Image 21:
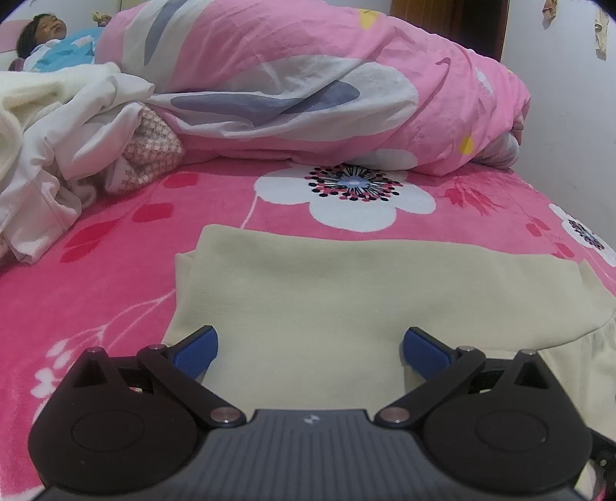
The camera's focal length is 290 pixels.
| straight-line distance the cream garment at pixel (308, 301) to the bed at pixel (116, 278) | 15.3 centimetres |
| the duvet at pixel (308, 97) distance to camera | 31.5 centimetres |
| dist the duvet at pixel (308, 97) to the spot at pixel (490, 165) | 59.4 centimetres |
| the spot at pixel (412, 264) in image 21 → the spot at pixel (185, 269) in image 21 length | 14.2 centimetres |
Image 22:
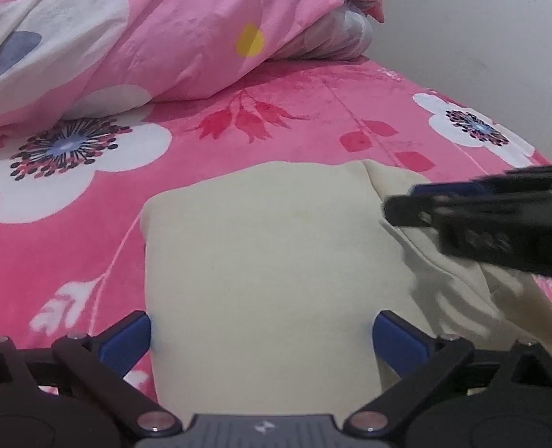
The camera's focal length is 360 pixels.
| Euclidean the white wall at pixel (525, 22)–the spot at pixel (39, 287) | 149.7 centimetres |
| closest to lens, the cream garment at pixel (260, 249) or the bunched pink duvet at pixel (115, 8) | the cream garment |
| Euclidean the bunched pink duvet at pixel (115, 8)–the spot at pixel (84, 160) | 16.4 centimetres |
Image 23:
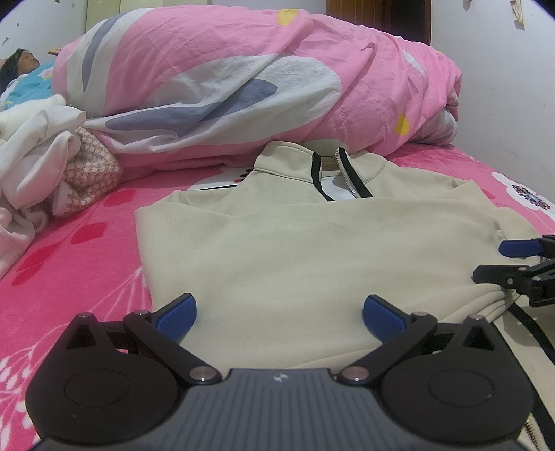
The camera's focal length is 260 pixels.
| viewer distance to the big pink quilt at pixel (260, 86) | 28.2 centimetres |
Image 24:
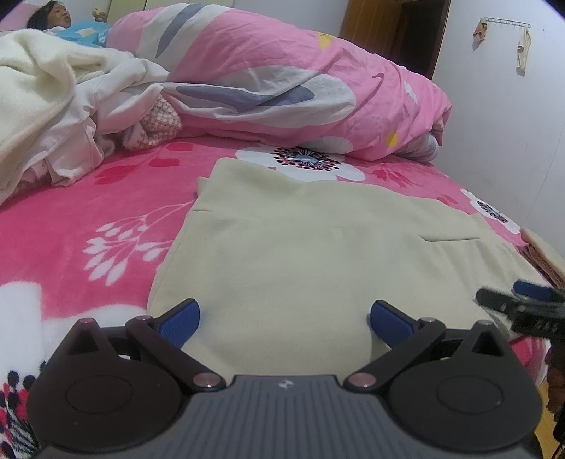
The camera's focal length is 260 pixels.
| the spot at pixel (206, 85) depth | 40.8 centimetres |
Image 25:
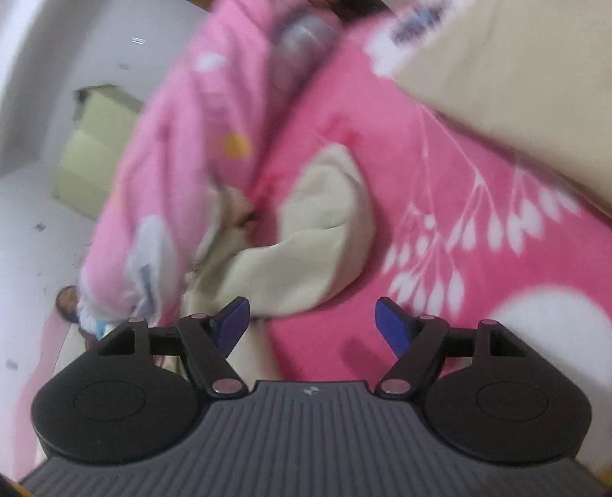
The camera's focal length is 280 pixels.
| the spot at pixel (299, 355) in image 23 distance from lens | 12.2 centimetres |
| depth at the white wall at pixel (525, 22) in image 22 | 92.0 centimetres |
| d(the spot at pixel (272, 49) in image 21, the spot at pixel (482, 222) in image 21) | 36.7 centimetres |
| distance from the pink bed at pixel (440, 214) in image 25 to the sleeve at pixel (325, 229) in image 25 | 8.9 centimetres |
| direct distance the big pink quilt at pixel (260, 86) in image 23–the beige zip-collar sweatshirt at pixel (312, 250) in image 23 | 21.9 centimetres |
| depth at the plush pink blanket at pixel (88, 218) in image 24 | 19.7 centimetres |
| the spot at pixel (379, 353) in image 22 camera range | 12.9 centimetres |
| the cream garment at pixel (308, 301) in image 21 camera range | 15.7 centimetres |
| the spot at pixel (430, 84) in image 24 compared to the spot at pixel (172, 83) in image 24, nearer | the spot at pixel (172, 83) in image 24 |
